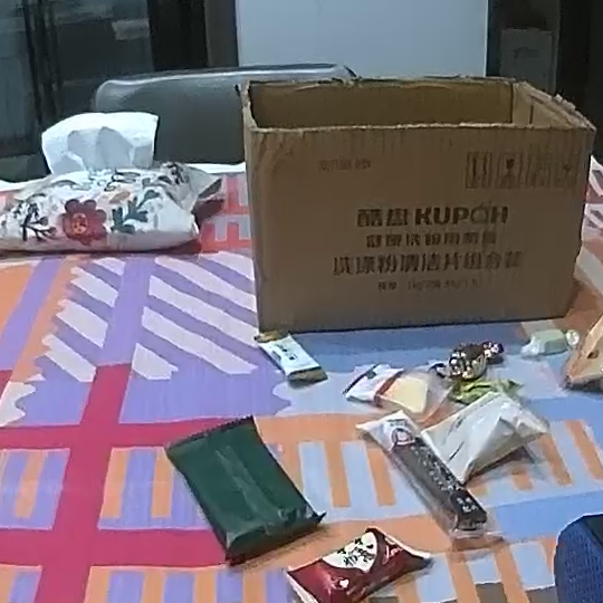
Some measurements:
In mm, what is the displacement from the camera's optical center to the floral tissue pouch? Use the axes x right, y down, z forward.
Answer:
(-172, -107, 608)
